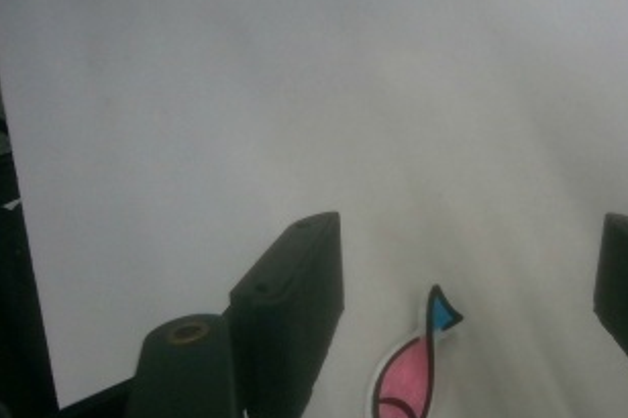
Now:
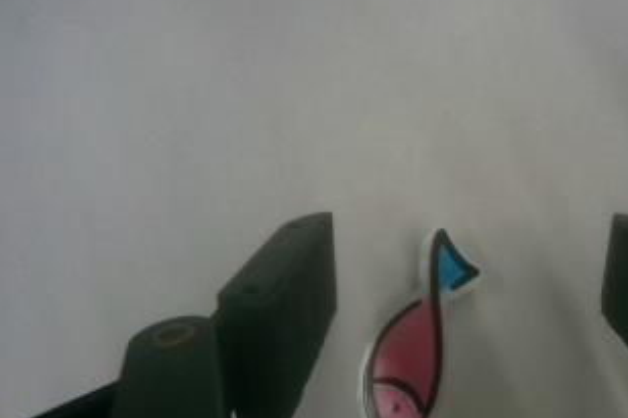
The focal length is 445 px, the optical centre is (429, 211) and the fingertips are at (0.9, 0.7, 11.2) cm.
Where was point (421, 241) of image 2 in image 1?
[420, 293]
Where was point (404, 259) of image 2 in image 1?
[406, 307]
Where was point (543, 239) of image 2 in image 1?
[511, 296]
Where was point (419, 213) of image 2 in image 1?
[416, 273]
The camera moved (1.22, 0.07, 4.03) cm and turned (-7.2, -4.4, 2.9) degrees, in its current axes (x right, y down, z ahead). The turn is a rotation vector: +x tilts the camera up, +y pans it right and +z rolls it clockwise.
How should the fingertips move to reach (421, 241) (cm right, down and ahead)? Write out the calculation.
In image 1: (420, 293)
Lens distortion: small
With the camera's turn undone = (420, 293) rotated by (7.2, 4.4, -2.9) degrees = (457, 236)
Parallax in x = 457 − 421 = 36 px
Pixels from centre = 457 − 429 = 28 px
Depth = (focal length × move right − pixels from centre × move ahead) ÷ parallax = (445 × 1.22 − 28 × 4.03) ÷ 36 = (542.9 − 112.84) ÷ 36 = 430.06 ÷ 36 = 11.9 cm
Right of the camera = (x − centre x) × depth ÷ focal length = (421 − 429) × 11.9 ÷ 445 = -0.2 cm
Down from the camera = (y − centre y) × depth ÷ focal length = (241 − 211) × 11.9 ÷ 445 = 0.8 cm
Offset = (right, down, depth) − fingertips = (-0.2, 0.8, 11.9) − (0.9, 0.7, 11.2) = (-1.1, 0.1, 0.7) cm
Would closing now pinch that exact spot? maybe
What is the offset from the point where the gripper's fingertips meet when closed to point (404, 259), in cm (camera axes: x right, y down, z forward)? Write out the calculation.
In image 1: (406, 307)
Lens distortion: small
With the camera's turn undone = (406, 307) rotated by (7.2, 4.4, -2.9) degrees = (444, 250)
Parallax in x = 444 − 404 = 40 px
Pixels from centre = 444 − 429 = 15 px
Depth = (focal length × move right − pixels from centre × move ahead) ÷ parallax = (445 × 1.22 − 15 × 4.03) ÷ 40 = (542.9 − 60.45) ÷ 40 = 482.45 ÷ 40 = 12.1 cm
Right of the camera = (x − centre x) × depth ÷ focal length = (404 − 429) × 12.1 ÷ 445 = -0.7 cm
Down from the camera = (y − centre y) × depth ÷ focal length = (259 − 211) × 12.1 ÷ 445 = 1.3 cm
Offset = (right, down, depth) − fingertips = (-0.7, 1.3, 12.1) − (0.9, 0.7, 11.2) = (-1.6, 0.6, 0.9) cm
Would closing now pinch that exact spot? maybe
